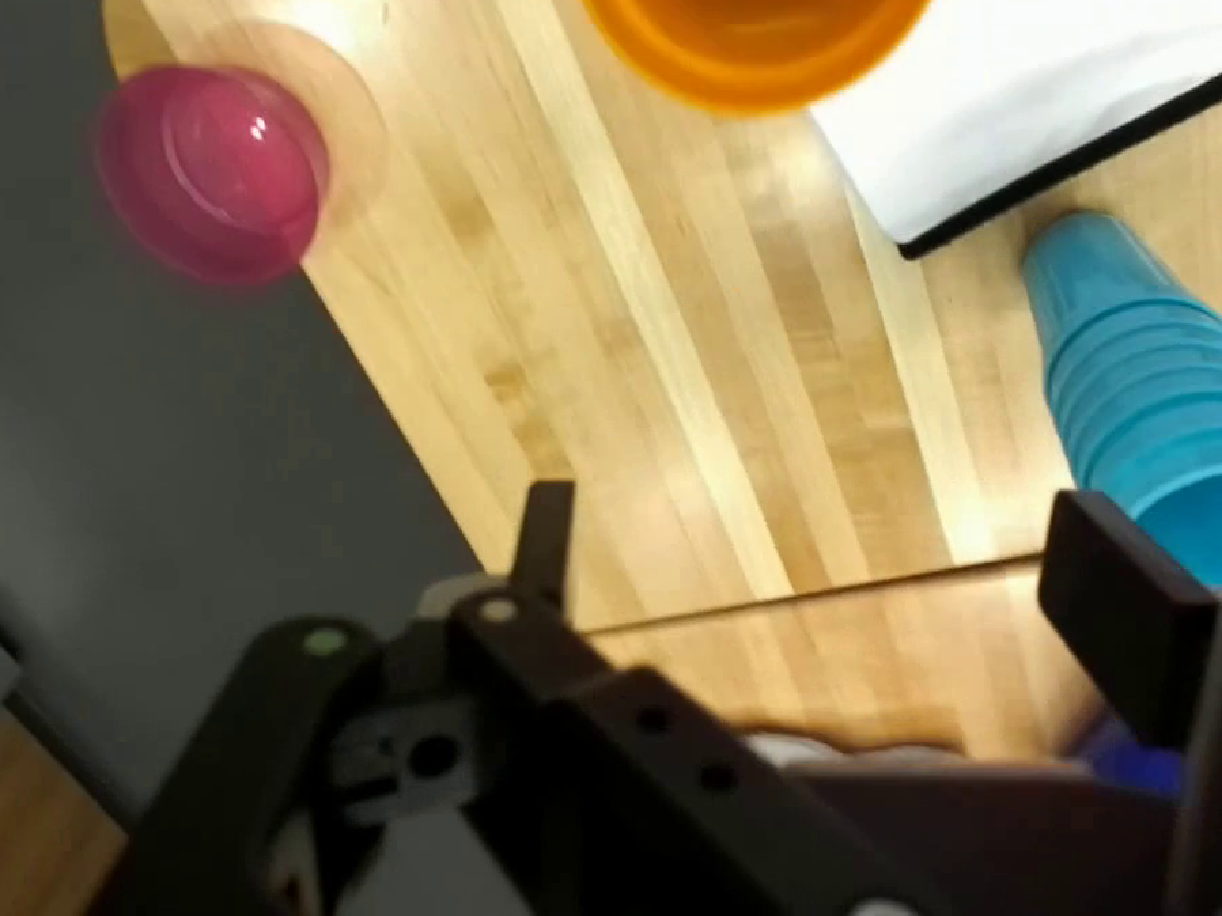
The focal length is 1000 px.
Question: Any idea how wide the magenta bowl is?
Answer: Just about 0.114 metres.

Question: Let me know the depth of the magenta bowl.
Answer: The camera is 0.543 metres from the magenta bowl.

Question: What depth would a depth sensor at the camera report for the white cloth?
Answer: Roughly 0.462 metres.

